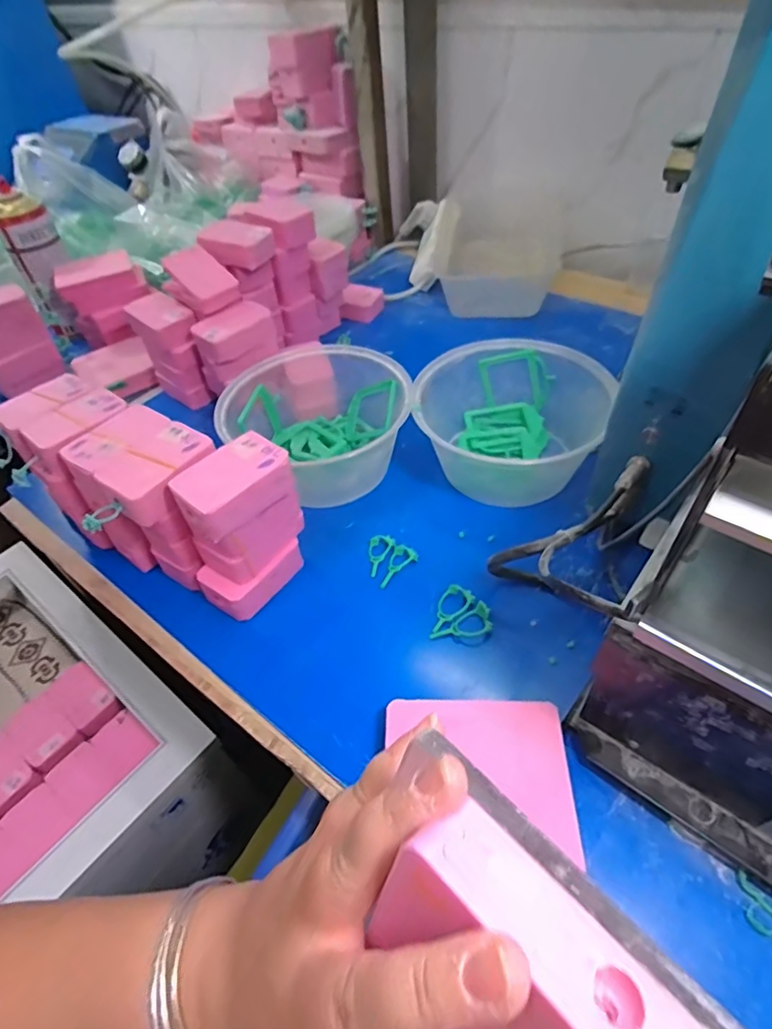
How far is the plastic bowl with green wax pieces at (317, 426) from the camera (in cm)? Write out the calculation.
Opposite edges: (213, 411), (410, 410)
Real size ≈ 18.1 cm
Apparent size = sqrt((410 - 213)^2 + (411 - 410)^2) = 197 px
Focal length ≈ 540 px
Depth = focal length * real size / apparent size = 540 * 18.1 / 197 = 49.6 cm
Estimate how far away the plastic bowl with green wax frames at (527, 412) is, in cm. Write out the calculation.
Opposite edges: (411, 412), (611, 412)
Real size ≈ 18.1 cm
Apparent size = 611 - 411 = 200 px
Depth = focal length * real size / apparent size = 540 * 18.1 / 200 = 48.9 cm
